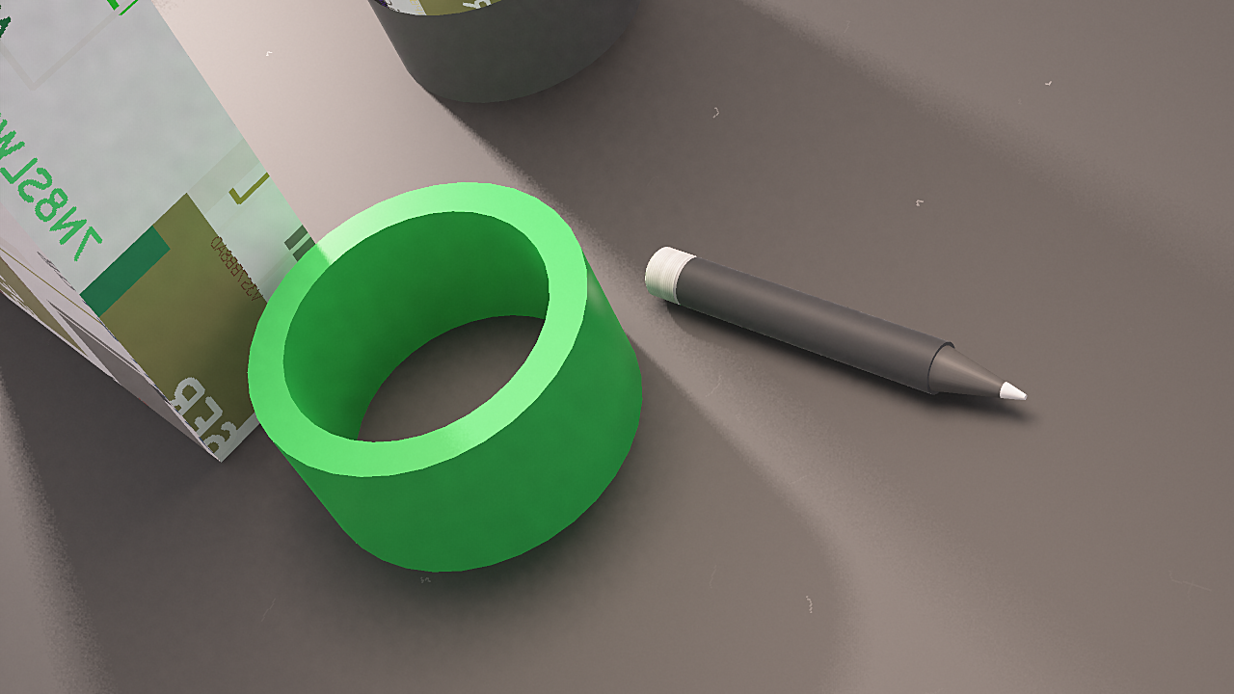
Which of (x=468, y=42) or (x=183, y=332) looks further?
(x=468, y=42)

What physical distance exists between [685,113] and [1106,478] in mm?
188

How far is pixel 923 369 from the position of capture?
0.50 m

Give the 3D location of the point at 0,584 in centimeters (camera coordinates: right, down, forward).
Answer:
(-18.1, 7.0, 57.6)

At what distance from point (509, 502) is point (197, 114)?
0.432 feet

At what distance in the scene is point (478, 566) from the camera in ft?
1.72

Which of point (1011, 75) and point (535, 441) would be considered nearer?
point (535, 441)

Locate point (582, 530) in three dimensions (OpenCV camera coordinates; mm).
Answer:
(-9, 49, 522)

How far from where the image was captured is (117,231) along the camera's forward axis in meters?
0.52

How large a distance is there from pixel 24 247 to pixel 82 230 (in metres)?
0.02

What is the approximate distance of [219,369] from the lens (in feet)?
1.84

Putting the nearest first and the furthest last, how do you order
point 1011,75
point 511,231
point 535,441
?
1. point 535,441
2. point 511,231
3. point 1011,75

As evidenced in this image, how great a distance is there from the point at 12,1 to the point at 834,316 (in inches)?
8.71

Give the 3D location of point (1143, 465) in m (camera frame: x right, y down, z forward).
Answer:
(0.129, 0.029, 0.481)

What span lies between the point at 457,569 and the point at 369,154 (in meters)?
0.17

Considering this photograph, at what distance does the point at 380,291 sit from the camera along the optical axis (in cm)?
55.9

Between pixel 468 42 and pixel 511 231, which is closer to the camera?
pixel 511 231

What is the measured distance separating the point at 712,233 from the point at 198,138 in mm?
149

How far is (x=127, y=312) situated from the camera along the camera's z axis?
528 mm

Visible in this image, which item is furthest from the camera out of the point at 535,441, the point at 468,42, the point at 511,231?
the point at 468,42

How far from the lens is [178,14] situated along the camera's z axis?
71.6 cm

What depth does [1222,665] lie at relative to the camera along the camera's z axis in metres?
0.44

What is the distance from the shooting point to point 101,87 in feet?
1.62
